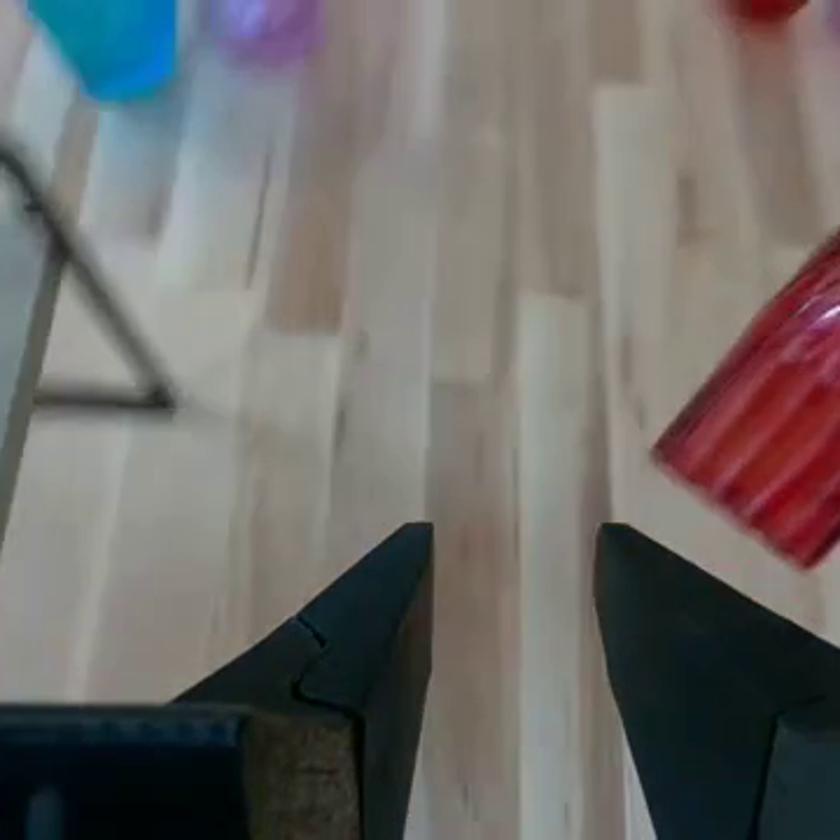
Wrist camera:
(1) For alignment with the blue vase at <138, 47>, how should the TCP move across and up or down in its own frame?
Solution: Left by 16.9 centimetres, then up by 10.5 centimetres
(2) For alignment with the red vase at <838, 393>, how should the TCP move across and up or down in its own frame?
Solution: Right by 7.2 centimetres, then up by 0.7 centimetres
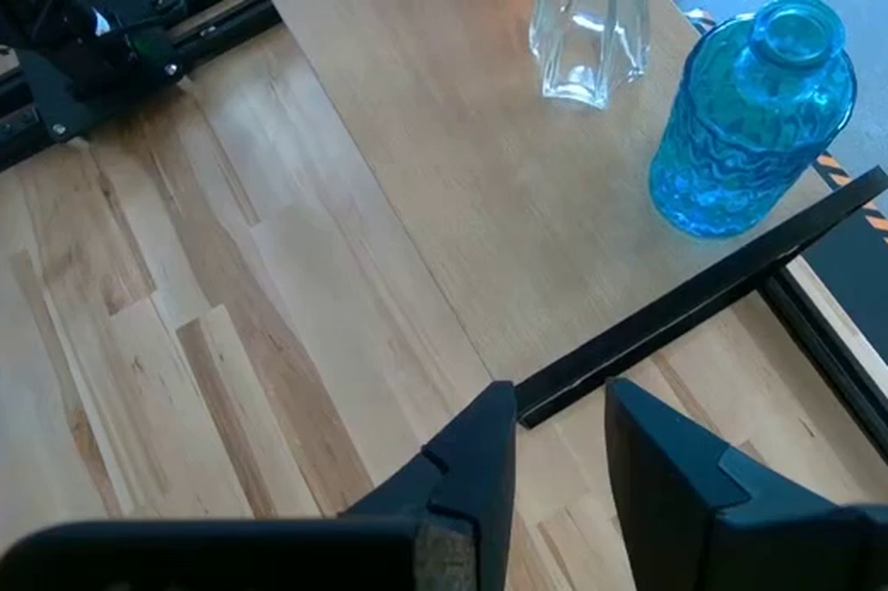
(3) For alignment with the blue vase at <767, 87>, how should the TCP move across and up or down in its own frame?
Solution: Right by 7.9 centimetres, then up by 6.0 centimetres
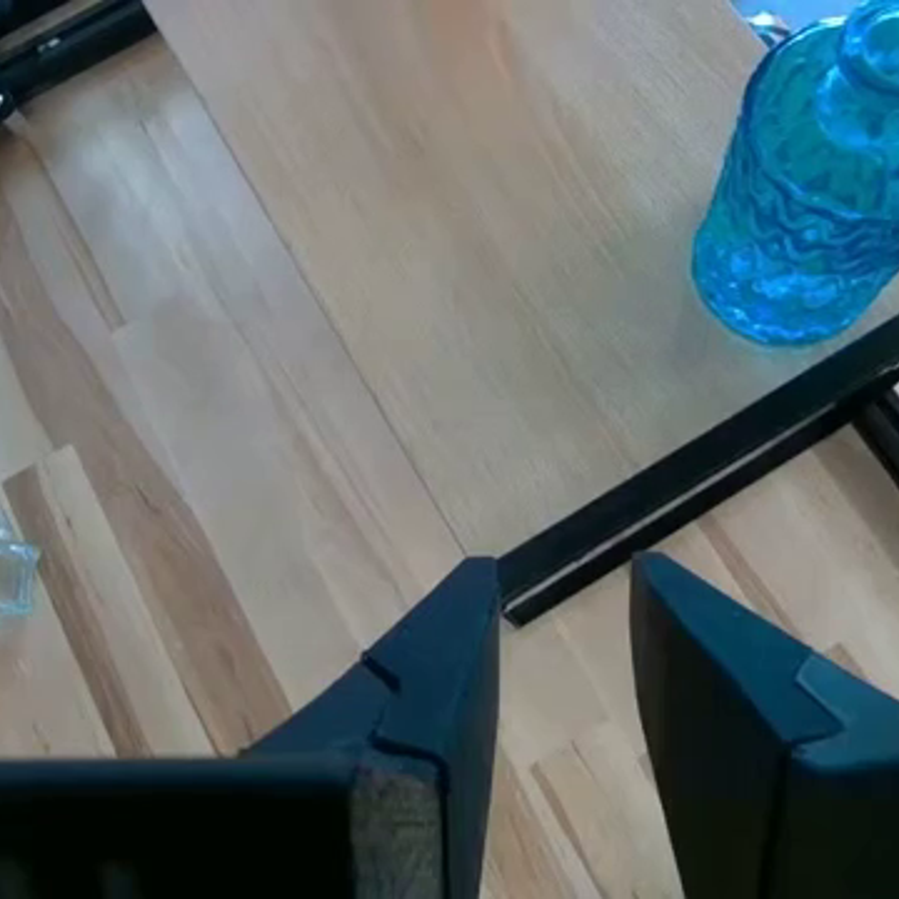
(4) For alignment with the blue vase, how should the TCP move across and up or down in its own frame?
Solution: Right by 7.8 centimetres, then up by 5.8 centimetres
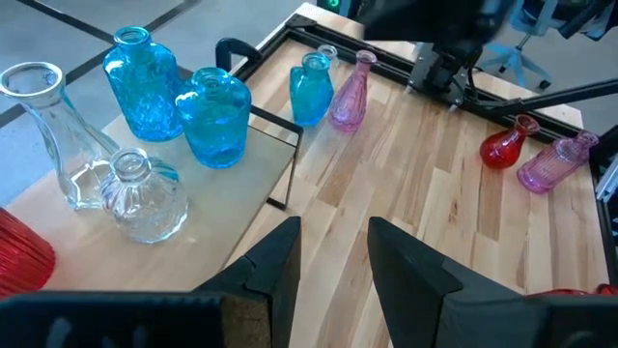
(5) For alignment with the small teal vase at <312, 91>, how should the TCP move across and up or down in its own frame?
Solution: Left by 0.9 centimetres, then up by 1.1 centimetres
